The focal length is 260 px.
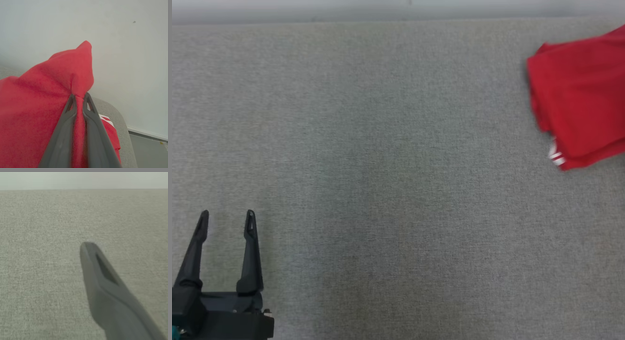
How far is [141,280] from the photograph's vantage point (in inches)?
8.99

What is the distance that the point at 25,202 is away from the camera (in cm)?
33.7

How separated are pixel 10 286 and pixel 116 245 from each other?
4.58 inches

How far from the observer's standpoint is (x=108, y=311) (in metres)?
0.08

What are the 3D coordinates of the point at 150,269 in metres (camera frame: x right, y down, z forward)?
(0.057, 0.011, 0.242)

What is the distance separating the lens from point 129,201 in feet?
1.22

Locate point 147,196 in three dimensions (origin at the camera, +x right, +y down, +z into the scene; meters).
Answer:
(0.091, -0.088, 0.396)

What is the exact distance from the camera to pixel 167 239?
287 mm

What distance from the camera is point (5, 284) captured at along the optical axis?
0.657 ft

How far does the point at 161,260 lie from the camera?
10.02 inches

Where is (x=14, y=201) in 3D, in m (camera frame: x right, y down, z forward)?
(-0.093, -0.074, 0.334)

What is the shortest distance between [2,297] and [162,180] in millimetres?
522

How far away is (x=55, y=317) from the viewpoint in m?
0.18

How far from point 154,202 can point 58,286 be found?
227 millimetres

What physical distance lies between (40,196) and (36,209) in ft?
0.17

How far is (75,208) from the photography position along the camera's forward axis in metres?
0.33
